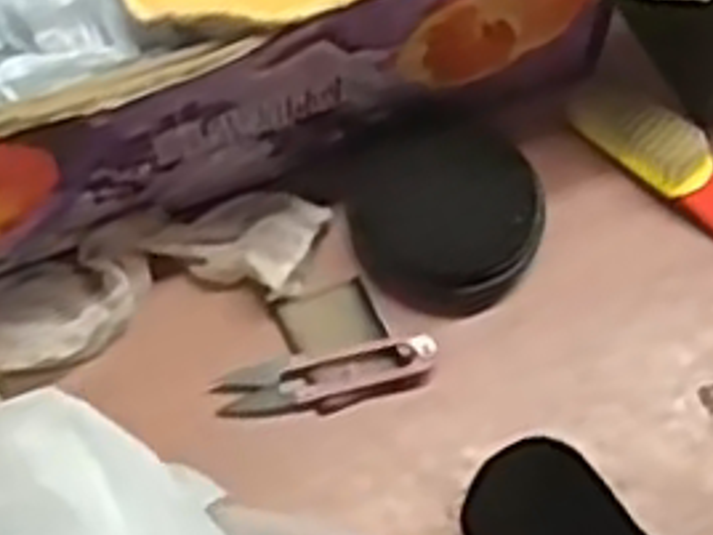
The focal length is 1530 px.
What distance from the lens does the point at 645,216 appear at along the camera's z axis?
0.76m

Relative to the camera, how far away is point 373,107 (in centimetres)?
73.1

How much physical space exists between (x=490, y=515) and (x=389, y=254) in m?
0.14

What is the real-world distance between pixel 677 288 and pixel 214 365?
0.755 feet

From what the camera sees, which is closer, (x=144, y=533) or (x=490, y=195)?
(x=144, y=533)

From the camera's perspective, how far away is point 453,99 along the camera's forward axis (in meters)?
0.75

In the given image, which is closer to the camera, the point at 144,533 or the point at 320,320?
the point at 144,533

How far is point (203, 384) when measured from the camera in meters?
0.71

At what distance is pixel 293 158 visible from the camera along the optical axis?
2.478 ft

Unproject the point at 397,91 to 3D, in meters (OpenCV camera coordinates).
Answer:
(0.020, -0.085, 0.741)

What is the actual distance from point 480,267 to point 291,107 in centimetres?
12.0

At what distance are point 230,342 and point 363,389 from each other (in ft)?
0.22

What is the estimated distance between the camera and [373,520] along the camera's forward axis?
2.250ft

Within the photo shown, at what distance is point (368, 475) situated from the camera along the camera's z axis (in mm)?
696

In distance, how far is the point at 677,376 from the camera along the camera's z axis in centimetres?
72.4

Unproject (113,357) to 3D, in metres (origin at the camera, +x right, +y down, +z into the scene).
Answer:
(-0.114, 0.042, 0.716)

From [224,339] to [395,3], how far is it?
0.585ft

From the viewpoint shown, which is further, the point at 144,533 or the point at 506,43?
the point at 506,43

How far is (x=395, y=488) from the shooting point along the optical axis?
69.3 cm

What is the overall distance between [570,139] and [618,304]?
8.8 centimetres

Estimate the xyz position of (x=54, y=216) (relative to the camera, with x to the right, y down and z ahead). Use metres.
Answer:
(-0.139, -0.023, 0.706)
